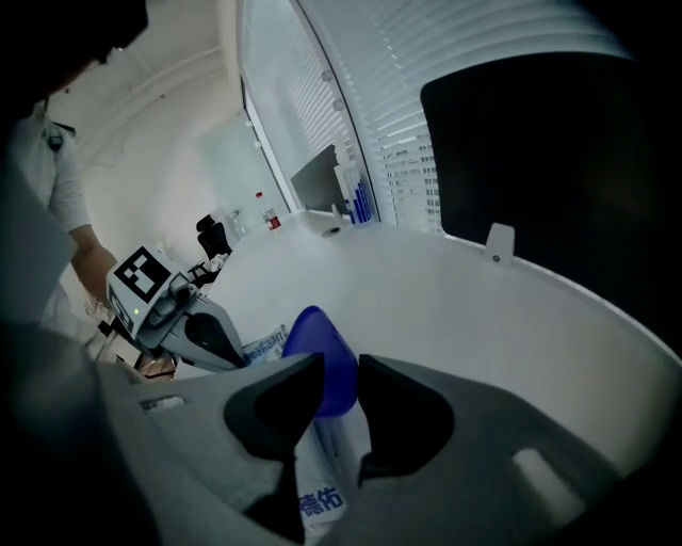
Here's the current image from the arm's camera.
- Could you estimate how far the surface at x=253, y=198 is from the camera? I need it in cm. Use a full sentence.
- The distance from the camera to the surface at x=253, y=198 comes out to 197.9 centimetres.
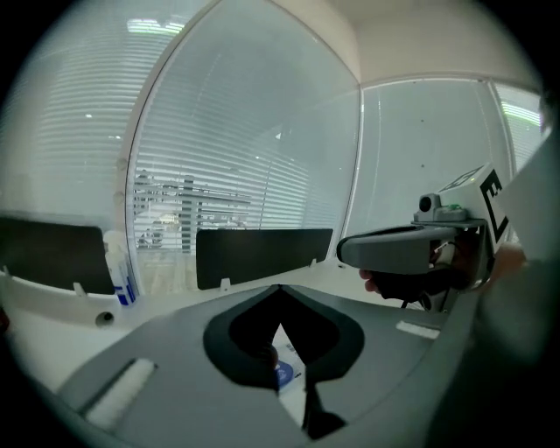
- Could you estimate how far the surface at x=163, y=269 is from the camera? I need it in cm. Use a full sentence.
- The distance from the camera to the surface at x=163, y=269 comes out to 35.7 centimetres.
